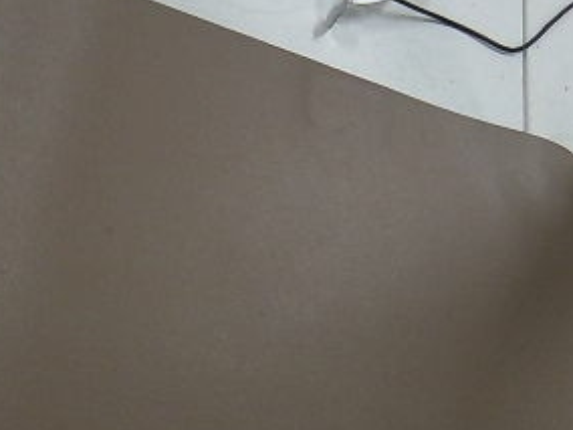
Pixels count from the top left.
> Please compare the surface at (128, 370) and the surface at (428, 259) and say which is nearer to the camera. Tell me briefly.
The surface at (128, 370), by the look of it.
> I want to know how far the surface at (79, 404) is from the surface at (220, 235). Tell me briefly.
Approximately 3.7 in.
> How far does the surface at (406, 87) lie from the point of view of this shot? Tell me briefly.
About 24.4 in.
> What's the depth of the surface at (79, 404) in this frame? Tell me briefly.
It's roughly 13.4 in from the lens.
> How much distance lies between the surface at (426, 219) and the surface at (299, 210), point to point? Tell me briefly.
approx 2.6 in
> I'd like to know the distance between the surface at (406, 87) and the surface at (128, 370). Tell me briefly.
approx 13.1 in
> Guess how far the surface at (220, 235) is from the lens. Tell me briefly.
Close to 15.5 in.
